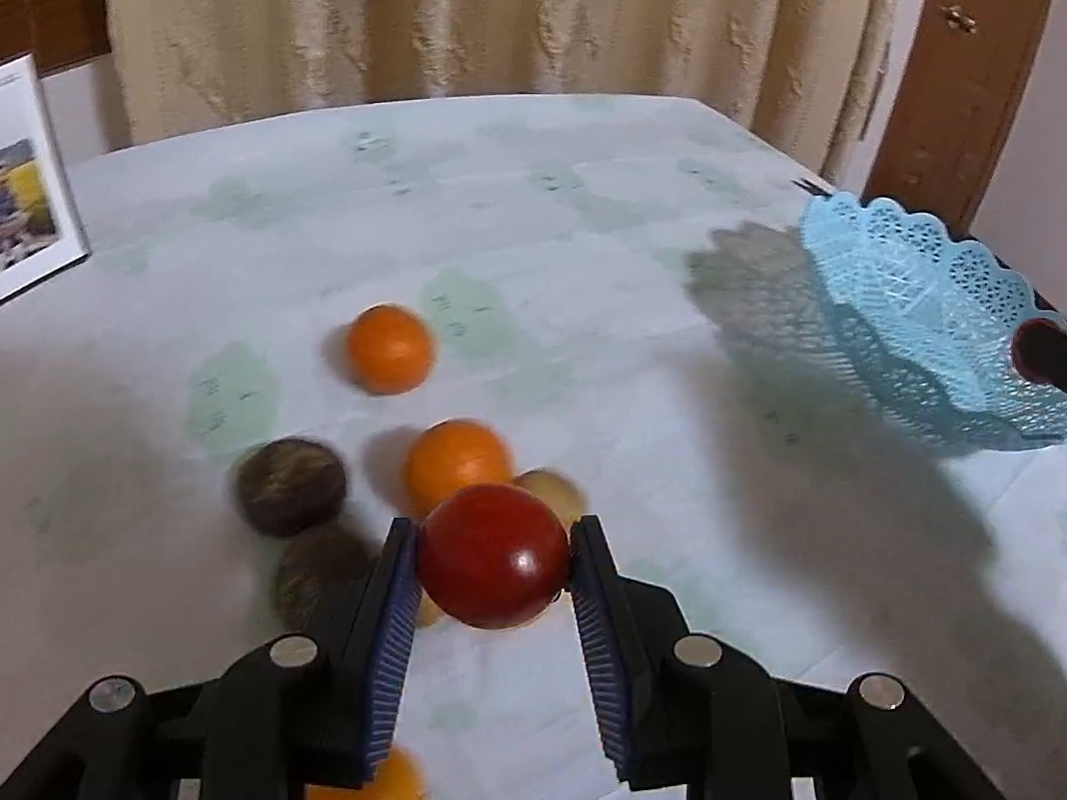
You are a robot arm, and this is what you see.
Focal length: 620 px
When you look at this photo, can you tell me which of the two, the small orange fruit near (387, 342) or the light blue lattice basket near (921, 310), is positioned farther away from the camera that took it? The light blue lattice basket.
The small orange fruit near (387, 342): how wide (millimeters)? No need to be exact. 35 millimetres.
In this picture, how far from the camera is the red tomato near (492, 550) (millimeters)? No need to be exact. 105 millimetres.
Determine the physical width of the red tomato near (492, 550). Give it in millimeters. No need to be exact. 28 millimetres.
